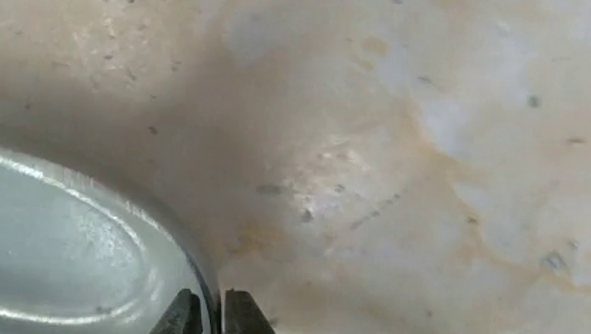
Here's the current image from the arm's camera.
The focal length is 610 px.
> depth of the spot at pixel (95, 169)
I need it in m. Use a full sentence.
From the viewpoint of this photo, the spot at pixel (95, 169) is 0.159 m away.
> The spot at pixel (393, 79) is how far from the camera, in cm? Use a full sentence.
The distance between the lens and the spot at pixel (393, 79) is 16.3 cm.
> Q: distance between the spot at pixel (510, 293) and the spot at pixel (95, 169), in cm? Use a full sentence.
The distance of the spot at pixel (510, 293) from the spot at pixel (95, 169) is about 12.5 cm.
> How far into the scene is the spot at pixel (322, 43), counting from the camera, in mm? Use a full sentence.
The spot at pixel (322, 43) is at a depth of 158 mm.
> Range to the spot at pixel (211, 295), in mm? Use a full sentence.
The z-distance from the camera to the spot at pixel (211, 295) is 169 mm.
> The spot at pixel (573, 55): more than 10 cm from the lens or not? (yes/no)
yes
